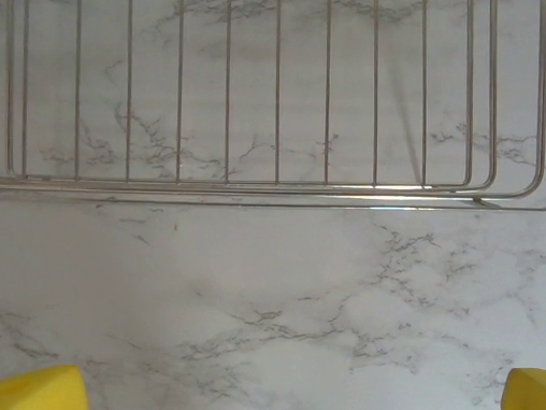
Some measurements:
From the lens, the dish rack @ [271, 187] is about 28 centimeters away.
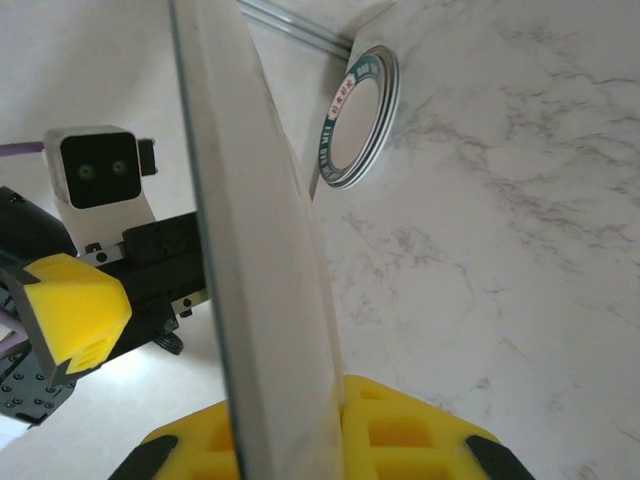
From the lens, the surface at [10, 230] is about 25 centimeters away.
